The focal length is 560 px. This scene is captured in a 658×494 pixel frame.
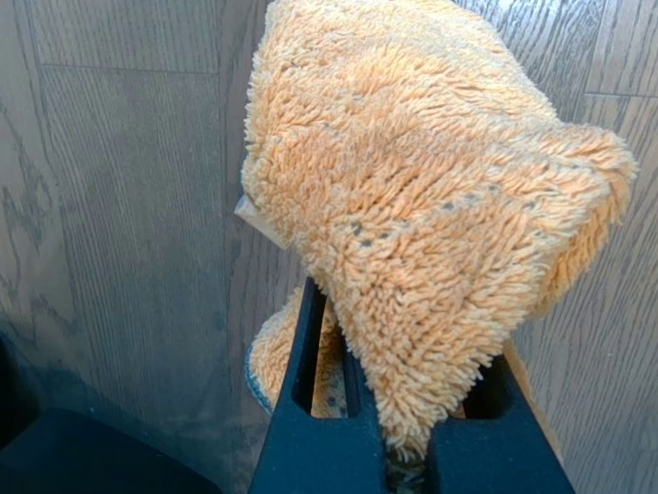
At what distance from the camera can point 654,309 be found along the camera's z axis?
17.75 inches

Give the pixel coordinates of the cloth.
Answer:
(425, 173)

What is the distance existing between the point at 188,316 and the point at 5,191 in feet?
0.559

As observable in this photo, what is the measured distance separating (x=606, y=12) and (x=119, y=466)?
49.8 cm

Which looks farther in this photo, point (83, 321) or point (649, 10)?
point (83, 321)

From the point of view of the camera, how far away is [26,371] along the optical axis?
50.6 centimetres

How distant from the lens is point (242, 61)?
0.390m

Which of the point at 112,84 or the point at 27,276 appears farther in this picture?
the point at 27,276

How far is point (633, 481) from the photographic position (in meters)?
0.523

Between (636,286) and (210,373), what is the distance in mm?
365

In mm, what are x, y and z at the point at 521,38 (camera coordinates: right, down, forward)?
(128, -139, 375)

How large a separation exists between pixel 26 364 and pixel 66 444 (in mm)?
101

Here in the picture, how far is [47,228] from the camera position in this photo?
449 millimetres

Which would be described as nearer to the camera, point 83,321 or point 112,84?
point 112,84

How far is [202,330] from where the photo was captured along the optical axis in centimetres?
47.9

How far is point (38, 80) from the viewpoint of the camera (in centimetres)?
40.3

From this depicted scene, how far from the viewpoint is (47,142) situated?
1.379 ft

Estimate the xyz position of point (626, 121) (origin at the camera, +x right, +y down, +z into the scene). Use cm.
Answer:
(21.0, -8.9, 39.4)
